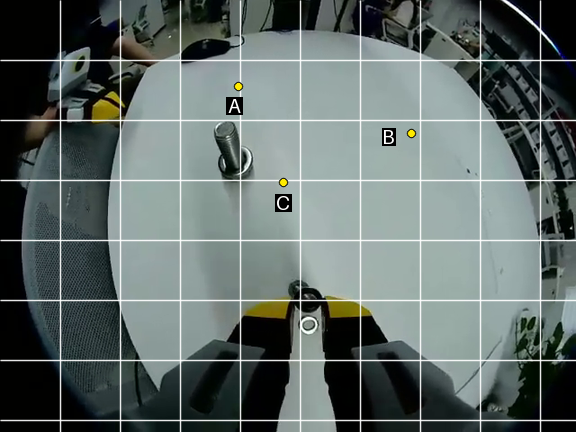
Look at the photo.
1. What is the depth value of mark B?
0.236 metres
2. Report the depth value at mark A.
0.224 metres
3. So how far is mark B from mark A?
0.272 metres
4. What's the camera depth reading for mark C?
0.190 metres
